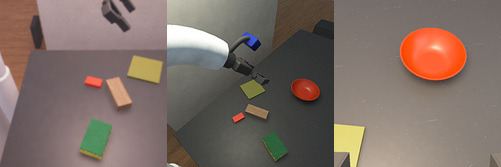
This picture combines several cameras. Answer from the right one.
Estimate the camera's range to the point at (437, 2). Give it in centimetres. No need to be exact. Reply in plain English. The estimated depth of the point at (437, 2) from the camera is 64cm.
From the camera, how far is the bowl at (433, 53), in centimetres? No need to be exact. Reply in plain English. The bowl at (433, 53) has a depth from the camera of 54cm.
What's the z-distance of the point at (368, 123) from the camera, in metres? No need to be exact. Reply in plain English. The camera is separated from the point at (368, 123) by 0.44m.
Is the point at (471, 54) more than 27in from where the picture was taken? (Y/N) N
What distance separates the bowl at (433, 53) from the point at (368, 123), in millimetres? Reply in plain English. Taking depth into account, the bowl at (433, 53) and the point at (368, 123) are 228mm apart.
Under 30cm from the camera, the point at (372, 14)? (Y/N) N
